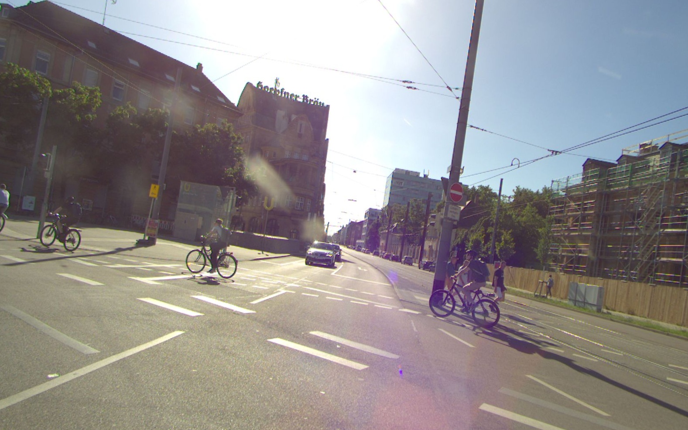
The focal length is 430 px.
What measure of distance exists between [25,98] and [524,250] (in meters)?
54.3

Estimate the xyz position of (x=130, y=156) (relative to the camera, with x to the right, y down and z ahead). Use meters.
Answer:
(-18.66, -4.85, 38.89)

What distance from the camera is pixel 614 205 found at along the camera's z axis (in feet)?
130

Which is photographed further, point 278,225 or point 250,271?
point 278,225

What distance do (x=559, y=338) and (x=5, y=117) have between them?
4258 centimetres

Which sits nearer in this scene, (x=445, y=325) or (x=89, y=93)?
(x=445, y=325)

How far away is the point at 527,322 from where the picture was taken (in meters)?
13.9

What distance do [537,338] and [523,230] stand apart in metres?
46.5

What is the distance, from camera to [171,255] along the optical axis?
1985 cm

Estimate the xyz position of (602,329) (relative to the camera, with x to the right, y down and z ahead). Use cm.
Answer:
(961, 409, 1539)

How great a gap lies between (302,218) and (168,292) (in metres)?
53.9

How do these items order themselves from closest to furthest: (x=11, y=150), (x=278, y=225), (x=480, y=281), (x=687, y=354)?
(x=480, y=281)
(x=687, y=354)
(x=11, y=150)
(x=278, y=225)

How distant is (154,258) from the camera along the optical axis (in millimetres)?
17759

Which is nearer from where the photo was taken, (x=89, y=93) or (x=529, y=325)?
(x=529, y=325)

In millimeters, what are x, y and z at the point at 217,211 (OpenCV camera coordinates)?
(-9580, -209, 33244)

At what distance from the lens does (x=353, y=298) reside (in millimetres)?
12751

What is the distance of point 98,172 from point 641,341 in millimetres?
41961

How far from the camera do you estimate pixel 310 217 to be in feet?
176

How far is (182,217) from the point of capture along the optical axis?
3159 cm

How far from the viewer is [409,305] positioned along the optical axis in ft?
42.9

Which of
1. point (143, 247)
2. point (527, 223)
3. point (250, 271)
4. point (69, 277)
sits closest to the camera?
point (69, 277)

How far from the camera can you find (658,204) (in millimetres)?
34203

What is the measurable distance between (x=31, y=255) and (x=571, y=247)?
4552cm
